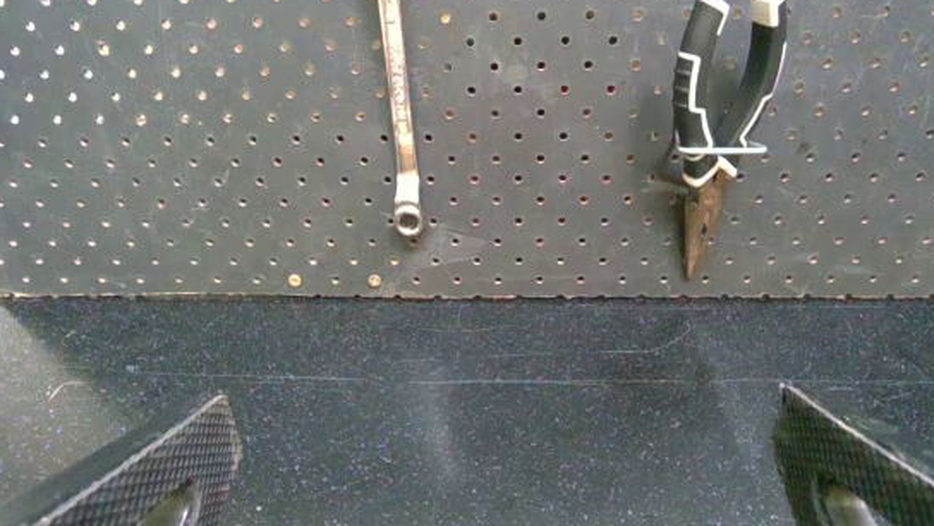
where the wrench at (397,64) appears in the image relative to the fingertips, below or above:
above
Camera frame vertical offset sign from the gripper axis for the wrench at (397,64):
up
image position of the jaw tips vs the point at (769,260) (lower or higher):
lower
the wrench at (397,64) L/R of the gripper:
left
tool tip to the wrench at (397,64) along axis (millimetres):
236
